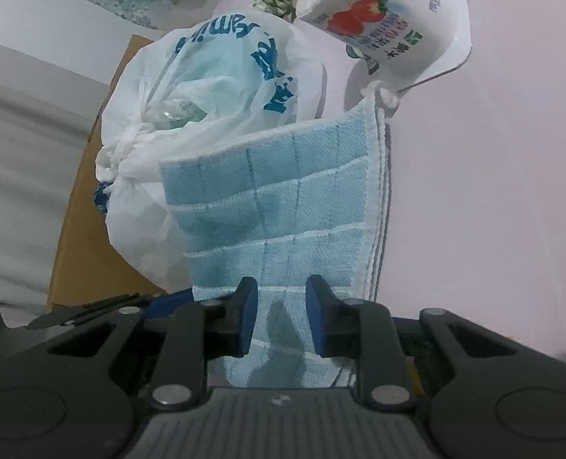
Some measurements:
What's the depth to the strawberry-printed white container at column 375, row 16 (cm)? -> 13.7
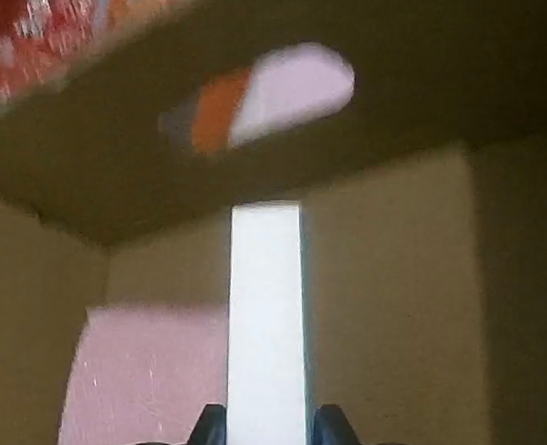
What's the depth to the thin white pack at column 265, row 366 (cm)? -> 12.6
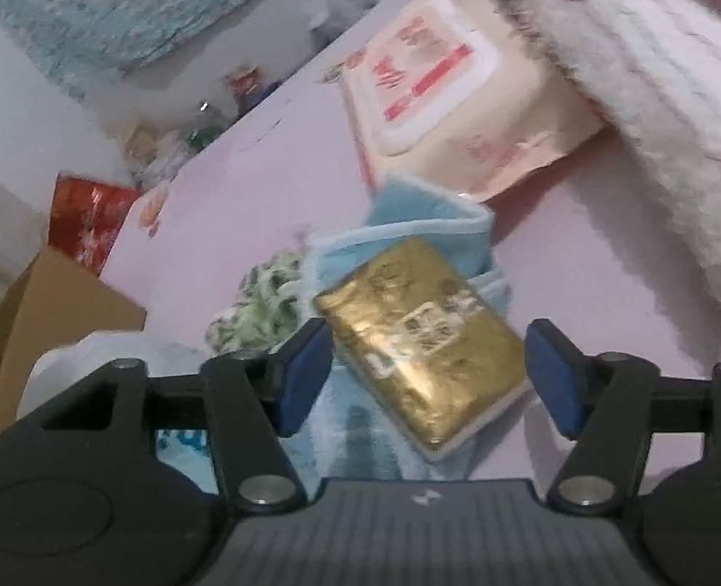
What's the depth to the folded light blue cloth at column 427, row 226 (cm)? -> 22.6
